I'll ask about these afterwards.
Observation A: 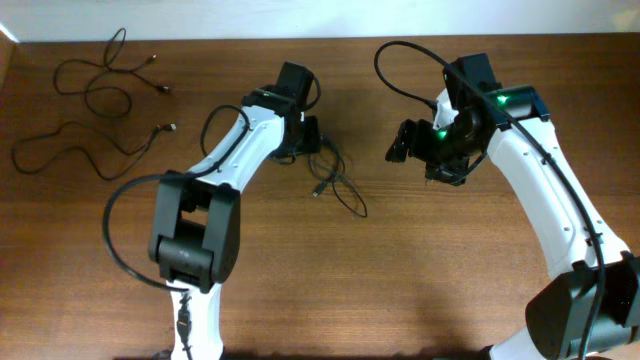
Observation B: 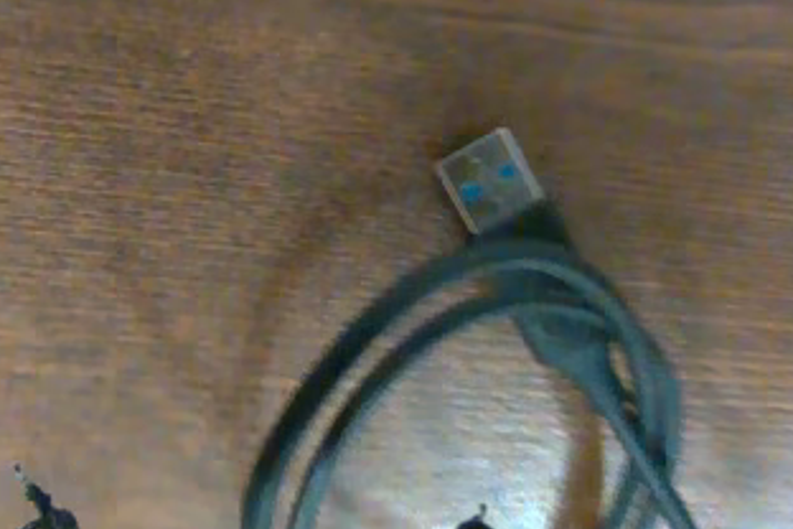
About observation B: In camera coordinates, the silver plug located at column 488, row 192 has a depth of 14 cm.
